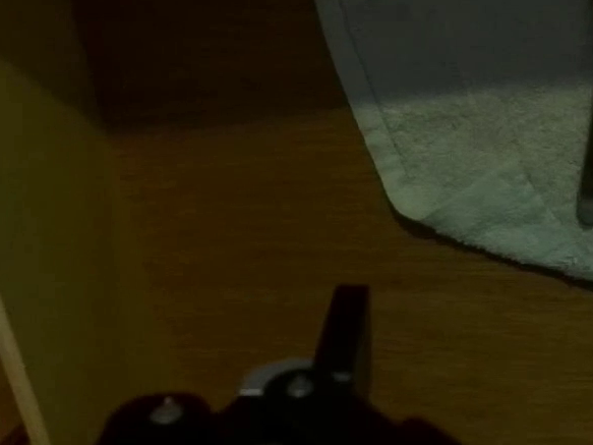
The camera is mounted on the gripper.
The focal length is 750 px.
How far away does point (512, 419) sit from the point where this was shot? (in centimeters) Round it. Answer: 46 centimeters.
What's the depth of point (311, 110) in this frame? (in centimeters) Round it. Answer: 43 centimeters.
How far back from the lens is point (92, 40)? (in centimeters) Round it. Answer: 45 centimeters.
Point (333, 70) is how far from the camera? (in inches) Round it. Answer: 16 inches.
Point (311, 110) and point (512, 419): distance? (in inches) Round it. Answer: 9 inches.
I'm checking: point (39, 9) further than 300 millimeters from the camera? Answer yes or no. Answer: Yes.
